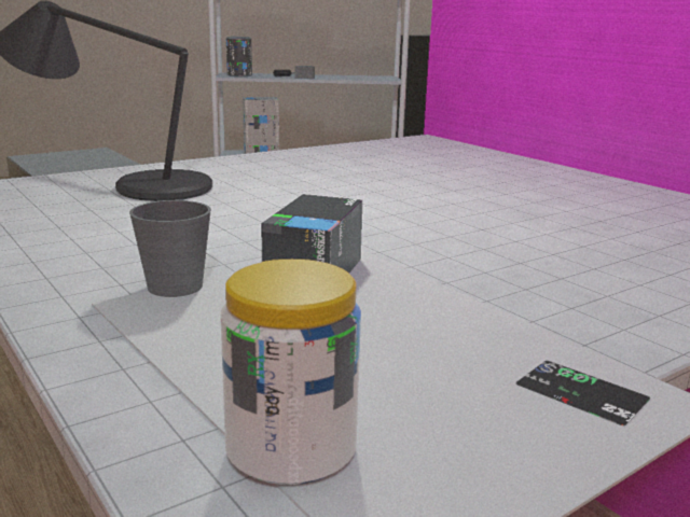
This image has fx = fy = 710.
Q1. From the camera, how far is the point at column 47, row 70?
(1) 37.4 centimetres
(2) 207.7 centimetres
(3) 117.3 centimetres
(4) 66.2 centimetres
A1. (3) 117.3 centimetres

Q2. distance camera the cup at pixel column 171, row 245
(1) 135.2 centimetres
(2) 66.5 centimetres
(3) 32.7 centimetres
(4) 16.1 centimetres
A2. (2) 66.5 centimetres

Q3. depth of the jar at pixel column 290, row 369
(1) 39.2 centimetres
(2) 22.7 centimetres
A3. (1) 39.2 centimetres

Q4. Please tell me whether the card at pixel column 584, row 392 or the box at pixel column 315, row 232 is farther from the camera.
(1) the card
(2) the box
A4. (2) the box

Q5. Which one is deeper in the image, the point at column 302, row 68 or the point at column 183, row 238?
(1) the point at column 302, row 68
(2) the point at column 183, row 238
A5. (1) the point at column 302, row 68

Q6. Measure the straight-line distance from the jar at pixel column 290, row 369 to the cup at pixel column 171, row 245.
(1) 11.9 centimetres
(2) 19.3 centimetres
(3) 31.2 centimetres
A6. (3) 31.2 centimetres

